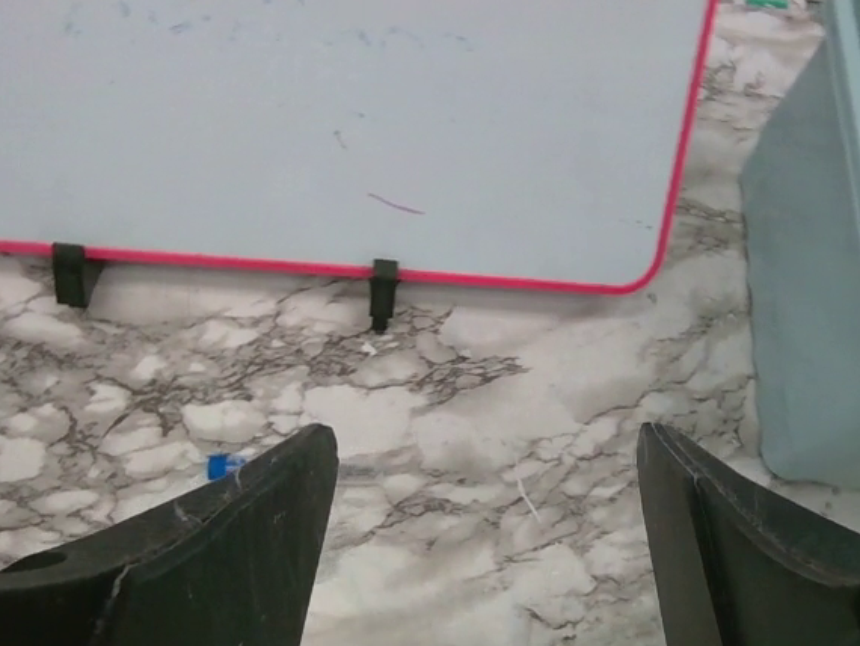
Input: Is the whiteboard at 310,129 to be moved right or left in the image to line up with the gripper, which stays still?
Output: Right
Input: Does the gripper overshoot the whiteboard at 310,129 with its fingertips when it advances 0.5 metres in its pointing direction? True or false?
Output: True
